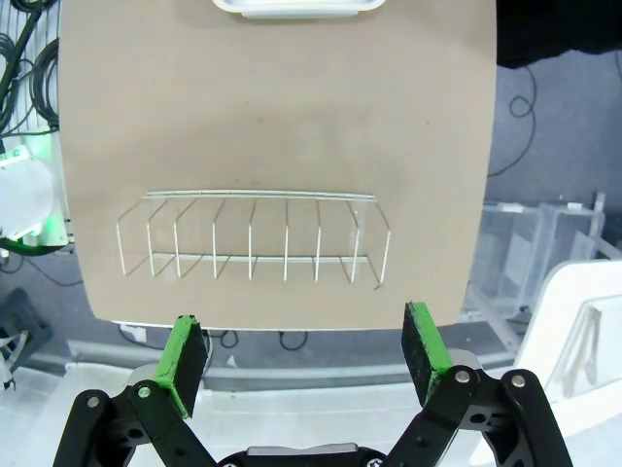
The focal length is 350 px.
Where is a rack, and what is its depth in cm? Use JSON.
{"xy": [337, 214], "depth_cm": 45.2}
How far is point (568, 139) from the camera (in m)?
1.206
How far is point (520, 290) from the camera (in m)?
1.403
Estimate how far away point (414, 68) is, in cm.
38.9
